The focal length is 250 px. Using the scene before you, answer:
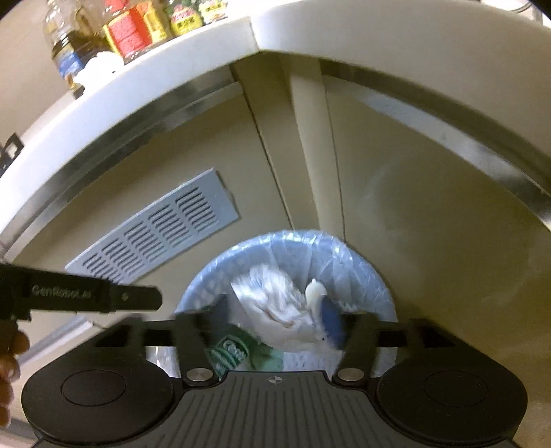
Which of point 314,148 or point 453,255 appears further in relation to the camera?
point 314,148

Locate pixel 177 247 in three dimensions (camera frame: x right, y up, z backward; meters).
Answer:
(-0.122, -0.012, -0.313)

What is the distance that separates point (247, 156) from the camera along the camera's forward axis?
0.904 ft

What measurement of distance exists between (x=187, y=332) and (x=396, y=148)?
0.508ft

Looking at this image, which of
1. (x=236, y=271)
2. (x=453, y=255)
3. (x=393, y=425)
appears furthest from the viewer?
(x=236, y=271)

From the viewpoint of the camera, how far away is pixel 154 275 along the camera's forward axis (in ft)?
1.07

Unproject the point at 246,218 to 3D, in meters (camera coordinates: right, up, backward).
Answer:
(-0.035, 0.025, -0.334)

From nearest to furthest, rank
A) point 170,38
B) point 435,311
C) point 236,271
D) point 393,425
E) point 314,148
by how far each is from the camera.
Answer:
point 393,425
point 435,311
point 314,148
point 236,271
point 170,38

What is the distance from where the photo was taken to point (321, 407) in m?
0.05

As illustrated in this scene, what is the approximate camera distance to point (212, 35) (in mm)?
157

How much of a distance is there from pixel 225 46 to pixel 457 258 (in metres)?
0.24

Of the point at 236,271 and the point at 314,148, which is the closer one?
the point at 314,148

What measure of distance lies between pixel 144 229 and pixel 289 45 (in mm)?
241

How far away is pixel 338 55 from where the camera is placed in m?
0.11

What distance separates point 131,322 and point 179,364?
0.03m

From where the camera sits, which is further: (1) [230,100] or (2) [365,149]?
(1) [230,100]

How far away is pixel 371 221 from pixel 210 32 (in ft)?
0.73

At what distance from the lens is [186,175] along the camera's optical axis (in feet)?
0.84

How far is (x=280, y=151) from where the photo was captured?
28.9cm

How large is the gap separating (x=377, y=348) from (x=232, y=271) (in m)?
0.27

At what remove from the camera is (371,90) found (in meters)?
0.13

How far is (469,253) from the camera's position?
12.3 centimetres

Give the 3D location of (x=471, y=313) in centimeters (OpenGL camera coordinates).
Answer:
(14.0, -5.3, -13.8)
